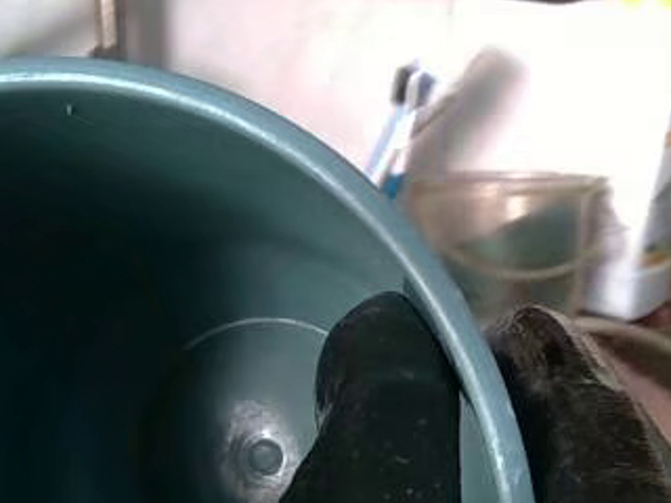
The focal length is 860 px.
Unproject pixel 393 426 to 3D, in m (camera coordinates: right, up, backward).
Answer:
(0.005, -0.014, -0.066)

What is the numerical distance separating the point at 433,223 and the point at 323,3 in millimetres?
152

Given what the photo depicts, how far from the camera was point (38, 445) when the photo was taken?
0.135 meters

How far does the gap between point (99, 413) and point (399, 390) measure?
0.087 meters

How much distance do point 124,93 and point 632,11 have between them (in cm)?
52.1

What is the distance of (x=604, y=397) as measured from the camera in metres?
0.073

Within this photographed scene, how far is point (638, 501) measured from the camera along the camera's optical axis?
60 millimetres

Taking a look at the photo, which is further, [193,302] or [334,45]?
[334,45]

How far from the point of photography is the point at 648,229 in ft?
1.748

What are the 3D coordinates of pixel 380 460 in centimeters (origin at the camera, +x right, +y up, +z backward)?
(0.3, -1.6, -6.3)

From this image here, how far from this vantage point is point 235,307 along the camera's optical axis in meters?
0.141

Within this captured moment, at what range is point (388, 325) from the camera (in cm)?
7.9

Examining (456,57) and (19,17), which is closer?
(19,17)

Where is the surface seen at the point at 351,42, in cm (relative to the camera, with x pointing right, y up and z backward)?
(1.0, 13.1, -53.6)

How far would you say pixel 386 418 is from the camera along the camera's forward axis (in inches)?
2.63

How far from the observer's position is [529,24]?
0.574 m

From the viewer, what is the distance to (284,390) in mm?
144

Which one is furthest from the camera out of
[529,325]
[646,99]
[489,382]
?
[646,99]

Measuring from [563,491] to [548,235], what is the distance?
446 mm

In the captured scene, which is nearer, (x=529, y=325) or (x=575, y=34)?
(x=529, y=325)

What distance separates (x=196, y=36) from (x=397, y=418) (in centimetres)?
46.6

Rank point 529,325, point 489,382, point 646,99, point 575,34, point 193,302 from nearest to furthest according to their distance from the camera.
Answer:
point 489,382 < point 529,325 < point 193,302 < point 646,99 < point 575,34

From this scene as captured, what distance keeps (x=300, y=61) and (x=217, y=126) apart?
0.467 metres
